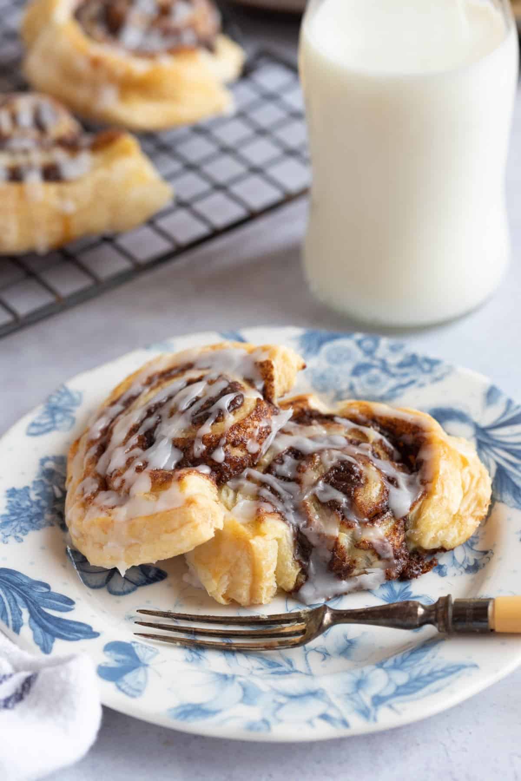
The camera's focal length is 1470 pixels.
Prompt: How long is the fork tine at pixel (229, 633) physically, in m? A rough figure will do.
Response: 0.06 m

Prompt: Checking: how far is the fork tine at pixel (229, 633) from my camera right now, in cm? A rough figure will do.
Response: 48 cm

